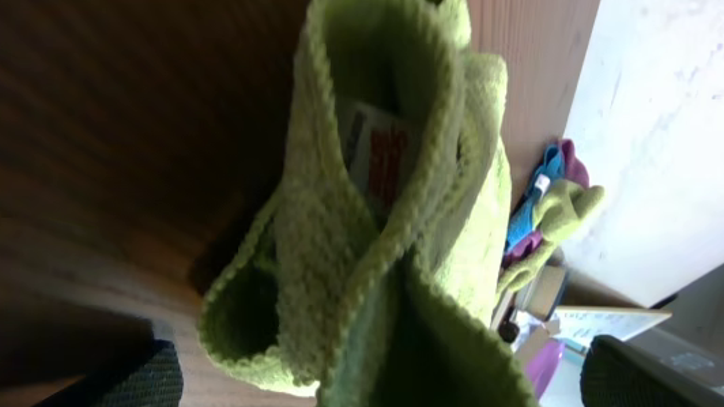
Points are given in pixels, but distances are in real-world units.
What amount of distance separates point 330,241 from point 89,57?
0.044 meters

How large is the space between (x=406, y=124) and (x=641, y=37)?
0.586 meters

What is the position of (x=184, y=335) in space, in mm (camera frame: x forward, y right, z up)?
(104, -42, -31)

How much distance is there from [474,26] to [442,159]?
13.0 centimetres

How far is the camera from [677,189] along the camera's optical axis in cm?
75.6

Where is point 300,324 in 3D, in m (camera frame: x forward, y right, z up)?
(0.077, -0.011, -0.021)

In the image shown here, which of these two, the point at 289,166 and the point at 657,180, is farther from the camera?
the point at 657,180

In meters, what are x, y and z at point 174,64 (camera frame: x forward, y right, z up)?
(0.073, -0.031, 0.023)

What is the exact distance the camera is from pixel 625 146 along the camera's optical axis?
719 mm

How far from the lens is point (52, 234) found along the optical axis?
6.8cm

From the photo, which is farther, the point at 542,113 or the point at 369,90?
the point at 542,113

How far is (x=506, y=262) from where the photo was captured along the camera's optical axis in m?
0.620

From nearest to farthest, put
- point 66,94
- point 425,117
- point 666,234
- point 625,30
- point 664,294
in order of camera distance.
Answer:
point 66,94
point 425,117
point 625,30
point 666,234
point 664,294

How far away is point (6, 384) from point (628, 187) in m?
0.936

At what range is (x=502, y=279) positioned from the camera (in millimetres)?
616

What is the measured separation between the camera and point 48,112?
6.0cm

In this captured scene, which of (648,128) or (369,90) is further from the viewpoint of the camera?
(648,128)

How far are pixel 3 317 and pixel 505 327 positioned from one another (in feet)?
4.463

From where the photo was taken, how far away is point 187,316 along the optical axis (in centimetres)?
10.2

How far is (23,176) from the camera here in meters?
0.061

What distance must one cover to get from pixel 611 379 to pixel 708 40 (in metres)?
0.579

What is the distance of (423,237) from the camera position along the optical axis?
0.073 m

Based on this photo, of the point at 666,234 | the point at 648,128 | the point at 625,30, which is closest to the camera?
the point at 625,30
